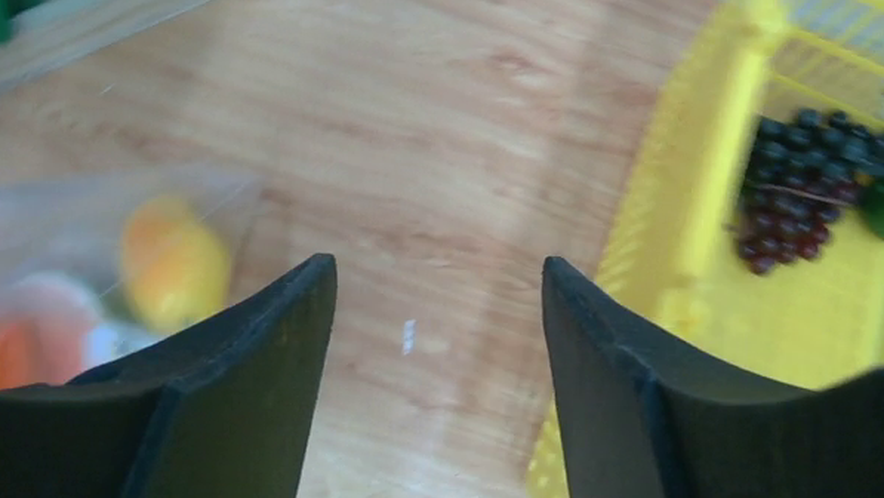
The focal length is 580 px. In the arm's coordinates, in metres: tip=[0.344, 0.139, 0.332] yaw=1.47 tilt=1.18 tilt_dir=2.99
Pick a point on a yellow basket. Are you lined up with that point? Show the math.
Yellow basket: at (829, 24)
Where the gripper would land if lowered straight down: (397, 342)
Offset right in the picture ≈ 0.306 m
Offset up in the picture ≈ 0.223 m
Picture right, in the arm's axes = (cos(yaw), sin(yaw)) = (cos(1.47), sin(1.47)) = (0.101, 0.995)
Picture up, in the arm's axes = (-sin(yaw), cos(yaw)) = (-0.995, 0.101)
Move = offset right × picture right + offset up × picture up = 0.306 × (0.101, 0.995) + 0.223 × (-0.995, 0.101) = (-0.191, 0.327) m
Target = tip + move = (0.344, 0.139) + (-0.191, 0.327) = (0.153, 0.466) m
Length of the move = √((-0.191)² + 0.327²) = 0.379 m
Lined up (within 0.02 m)? 0.379 ≥ 0.02, so no
